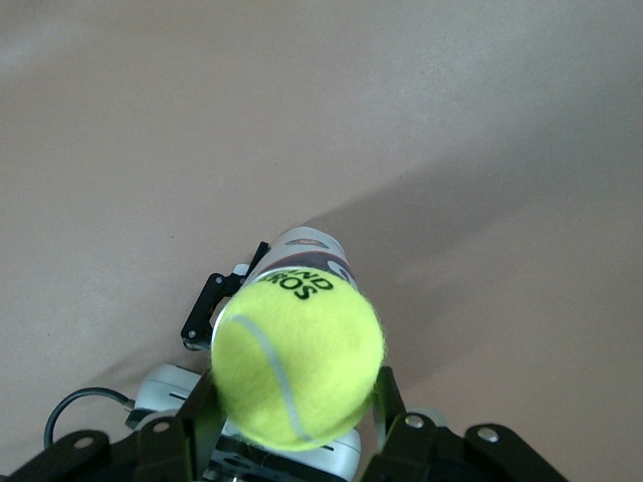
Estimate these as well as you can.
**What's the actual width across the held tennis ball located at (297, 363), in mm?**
Around 61 mm.

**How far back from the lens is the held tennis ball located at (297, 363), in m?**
Around 0.13 m.

